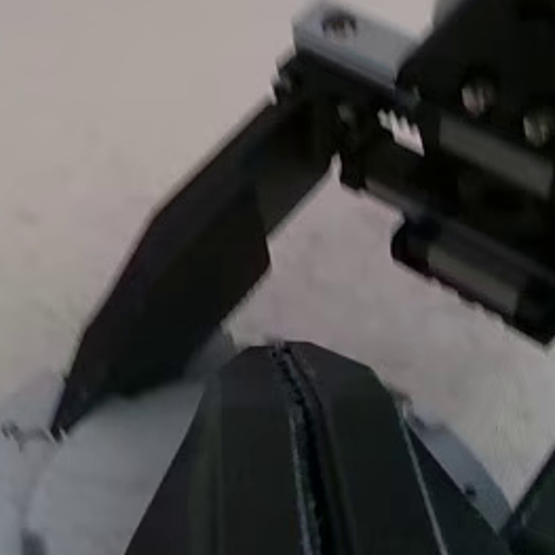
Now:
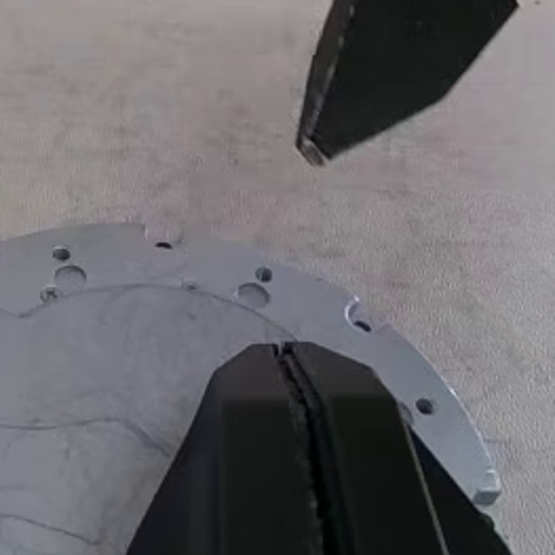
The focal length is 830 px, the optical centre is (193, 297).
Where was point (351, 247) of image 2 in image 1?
[416, 359]
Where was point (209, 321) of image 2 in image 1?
hidden
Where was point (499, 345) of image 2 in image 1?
out of view
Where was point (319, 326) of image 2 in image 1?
hidden
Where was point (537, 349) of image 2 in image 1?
out of view
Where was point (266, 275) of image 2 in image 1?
hidden
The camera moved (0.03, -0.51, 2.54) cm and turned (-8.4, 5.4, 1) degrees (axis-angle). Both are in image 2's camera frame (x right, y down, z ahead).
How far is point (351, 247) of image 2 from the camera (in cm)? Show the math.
Match in image 1: (416, 359)
Lens distortion: small
Corrected for the turn = (416, 359) rotated by (8.4, -5.4, -1) degrees = (334, 234)
Disparity in x = 334 - 351 = -17 px
Pixels from centre = 334 - 193 = 141 px
Depth = (focal length · move right - pixels from centre · move ahead) / disparity = (830 · 0.03 - 141 · 2.54) / (-17) = (24.9 - 358.14) / (-17) = -333.24 / (-17) = 19.6 cm
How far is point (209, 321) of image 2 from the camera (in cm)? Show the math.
Match in image 1: hidden, so can't triangulate
Depth by eye ≈ 11.8 cm
